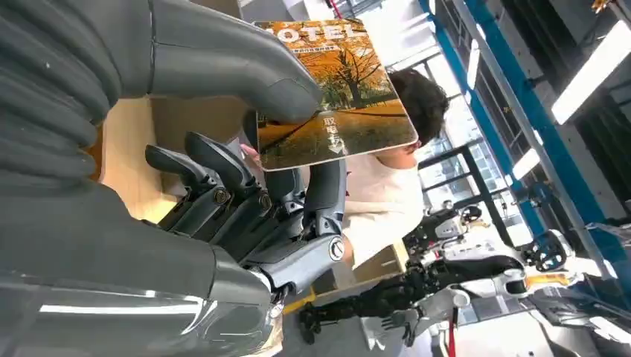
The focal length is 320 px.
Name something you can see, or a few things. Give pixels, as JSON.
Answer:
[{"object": "card", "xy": [335, 89]}]

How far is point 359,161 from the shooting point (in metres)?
0.995

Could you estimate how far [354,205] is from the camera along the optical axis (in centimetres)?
93.9

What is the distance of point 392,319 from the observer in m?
1.836

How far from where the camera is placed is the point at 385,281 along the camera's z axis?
210.0 centimetres

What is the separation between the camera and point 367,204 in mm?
921

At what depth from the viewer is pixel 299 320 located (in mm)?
2107
